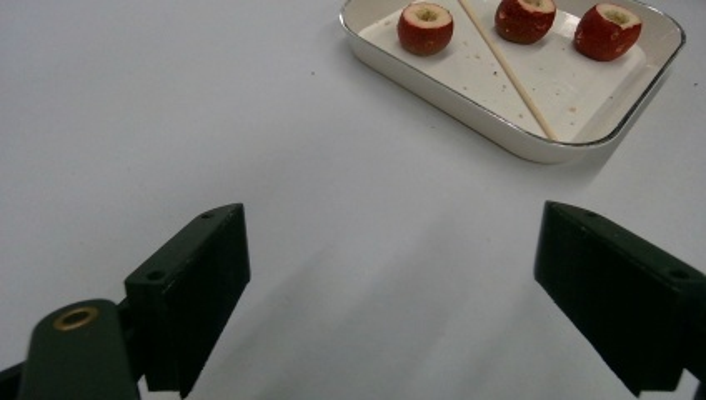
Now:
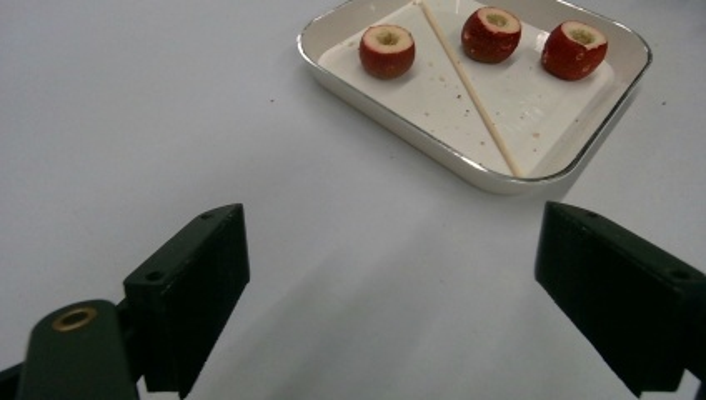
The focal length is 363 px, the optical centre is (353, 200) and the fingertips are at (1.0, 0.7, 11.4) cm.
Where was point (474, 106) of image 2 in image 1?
[510, 82]
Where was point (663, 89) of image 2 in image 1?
[695, 71]
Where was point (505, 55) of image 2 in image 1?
[539, 35]
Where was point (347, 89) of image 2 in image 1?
[388, 59]
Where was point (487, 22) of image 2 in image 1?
[522, 2]
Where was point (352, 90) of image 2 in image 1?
[393, 60]
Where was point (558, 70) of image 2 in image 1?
[591, 51]
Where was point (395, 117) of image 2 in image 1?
[436, 84]
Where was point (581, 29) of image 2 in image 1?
[615, 10]
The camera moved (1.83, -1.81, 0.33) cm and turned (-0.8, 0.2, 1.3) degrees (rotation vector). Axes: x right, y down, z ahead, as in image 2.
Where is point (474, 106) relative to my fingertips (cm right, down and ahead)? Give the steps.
In image 1: (510, 82)
Lens distortion: small
With the camera's turn undone = (510, 82) rotated by (0.8, -0.2, -1.3) degrees = (506, 73)
Parallax in y = 73 - 106 = -33 px
Pixels from centre = 73 - 200 = -127 px
Depth = (focal length * move down - pixels from centre * move ahead) / parallax = (363 * (-1.81) - (-127) * 0.33) / (-33) = (-657.03 - (-41.91)) / (-33) = -615.12 / (-33) = 18.6 cm
Right of the camera = (x - centre x) * depth / focal length = (474 - 353) * 18.6 / 363 = 6.2 cm
Down from the camera = (y - centre y) * depth / focal length = (106 - 200) * 18.6 / 363 = -4.8 cm
Offset = (right, down, depth) - fingertips = (6.2, -4.8, 18.6) - (1.0, 0.7, 11.4) = (5.2, -5.5, 7.2) cm
Is that point where the fingertips would close? no
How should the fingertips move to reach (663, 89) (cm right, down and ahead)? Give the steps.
In image 1: (695, 71)
Lens distortion: small
With the camera's turn undone = (695, 71) rotated by (0.8, -0.2, -1.3) degrees = (691, 58)
Parallax in y = 58 - 89 = -31 px
Pixels from centre = 58 - 200 = -142 px
Depth = (focal length * move down - pixels from centre * move ahead) / parallax = (363 * (-1.81) - (-142) * 0.33) / (-31) = (-657.03 - (-46.86)) / (-31) = -610.17 / (-31) = 19.7 cm
Right of the camera: about 17.0 cm
Down from the camera: about -6.1 cm
Offset = (right, down, depth) - fingertips = (17.0, -6.1, 19.7) - (1.0, 0.7, 11.4) = (16.0, -6.8, 8.3) cm
Is that point where the fingertips would close? no
